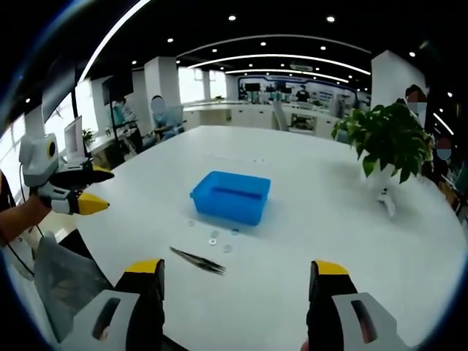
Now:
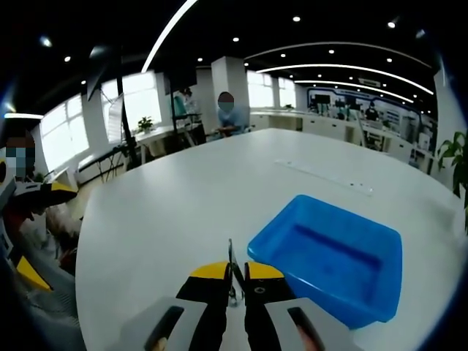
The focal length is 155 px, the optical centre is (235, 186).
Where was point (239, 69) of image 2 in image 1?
[171, 67]
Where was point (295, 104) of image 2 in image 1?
[226, 94]
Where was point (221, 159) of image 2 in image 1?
[165, 159]
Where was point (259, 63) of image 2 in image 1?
[190, 59]
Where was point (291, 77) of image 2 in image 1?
[222, 68]
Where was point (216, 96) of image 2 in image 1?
[148, 98]
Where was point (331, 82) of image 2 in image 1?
[262, 70]
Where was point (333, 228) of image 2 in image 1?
[234, 184]
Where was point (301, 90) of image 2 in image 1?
[232, 80]
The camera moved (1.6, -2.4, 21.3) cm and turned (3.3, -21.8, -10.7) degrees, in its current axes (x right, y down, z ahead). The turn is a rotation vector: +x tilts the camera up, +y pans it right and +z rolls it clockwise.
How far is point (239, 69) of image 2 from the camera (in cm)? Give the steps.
In image 1: (171, 67)
Lens distortion: too large to triangulate
Depth by eye ≈ 326.6 cm
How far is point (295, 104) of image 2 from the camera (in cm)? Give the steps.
In image 1: (226, 94)
Lens distortion: too large to triangulate
Depth by eye ≈ 522.5 cm
